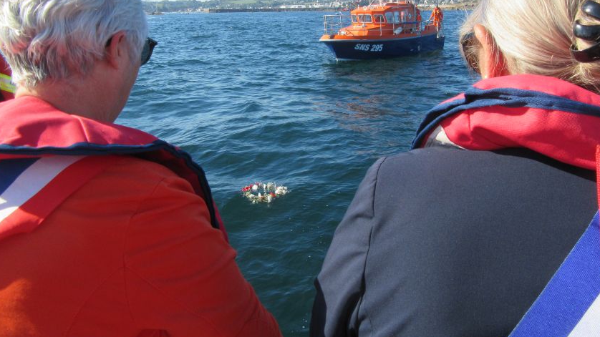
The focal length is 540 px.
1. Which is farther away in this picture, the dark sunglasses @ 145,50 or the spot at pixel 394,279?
The dark sunglasses @ 145,50
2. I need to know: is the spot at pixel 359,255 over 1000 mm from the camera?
No
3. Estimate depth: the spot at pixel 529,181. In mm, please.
Roughly 556 mm
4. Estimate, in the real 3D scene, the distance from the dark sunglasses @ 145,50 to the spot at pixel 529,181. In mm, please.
Roughly 561 mm
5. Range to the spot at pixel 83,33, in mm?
Roughly 666 mm
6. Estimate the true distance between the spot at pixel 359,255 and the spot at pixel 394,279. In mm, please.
Roughly 46 mm
